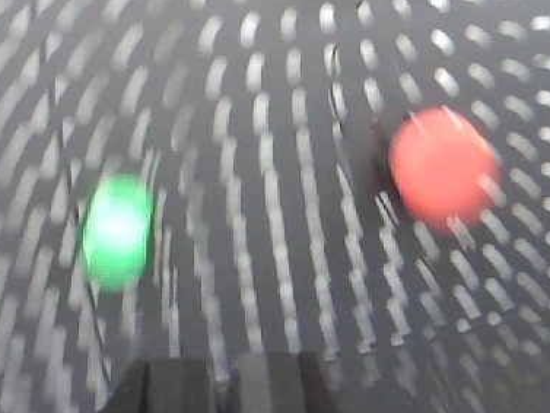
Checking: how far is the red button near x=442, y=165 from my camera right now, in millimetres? 265 millimetres.
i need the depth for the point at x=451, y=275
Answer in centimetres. 29.4 centimetres.
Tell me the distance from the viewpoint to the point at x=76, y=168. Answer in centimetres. 25.4 centimetres.
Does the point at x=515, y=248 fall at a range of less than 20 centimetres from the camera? Nope.
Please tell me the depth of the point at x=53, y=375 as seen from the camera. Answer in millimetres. 260 millimetres.
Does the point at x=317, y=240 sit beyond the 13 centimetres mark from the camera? Yep.
